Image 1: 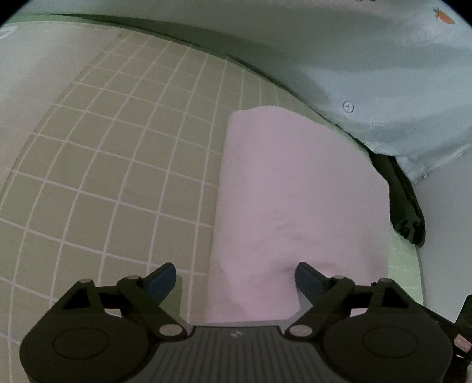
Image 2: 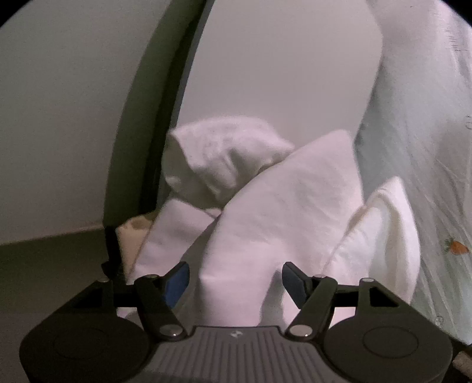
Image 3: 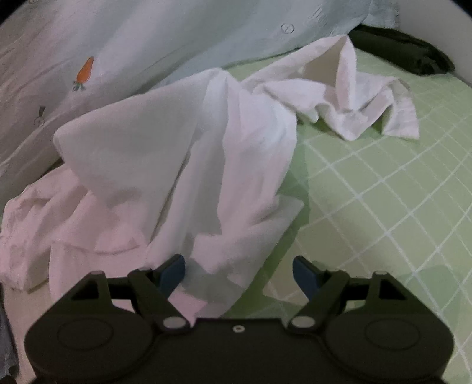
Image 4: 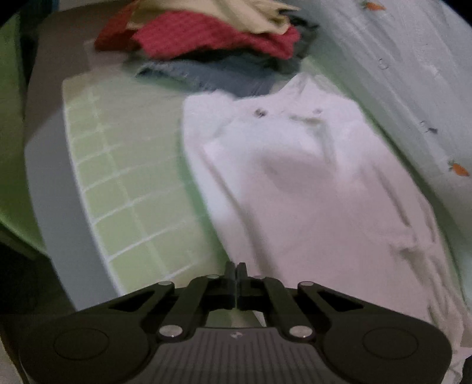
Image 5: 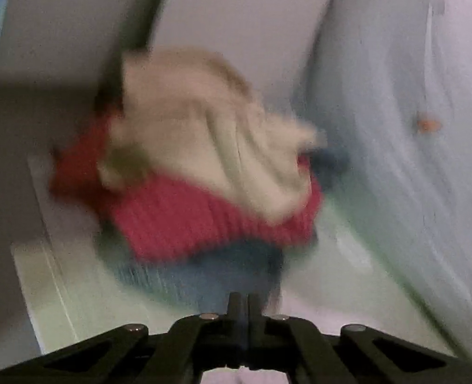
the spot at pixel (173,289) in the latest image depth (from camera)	390 mm.
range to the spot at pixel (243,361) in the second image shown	46 mm.
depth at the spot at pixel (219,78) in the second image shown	253 mm.
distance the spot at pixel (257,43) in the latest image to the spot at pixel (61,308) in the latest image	586 mm.
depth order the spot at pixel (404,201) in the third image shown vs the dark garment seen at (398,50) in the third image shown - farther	The dark garment seen at (398,50) in the third image shown.
